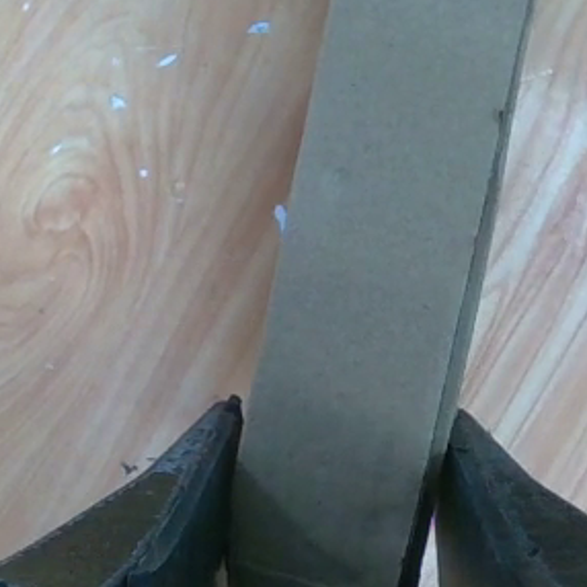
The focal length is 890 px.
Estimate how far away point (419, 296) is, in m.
0.114
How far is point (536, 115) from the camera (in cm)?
19.7
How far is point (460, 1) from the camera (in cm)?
11.1
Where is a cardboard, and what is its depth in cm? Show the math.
Location: (378, 282)
Endpoints: (287, 217), (485, 256)
Size in pixels = √((485 - 287)² + (256 - 217)²) = 202 px
Real size ≈ 2.6 cm
Depth = focal length · real size / size in pixels = 890 · 2.6 / 202 = 11.5 cm
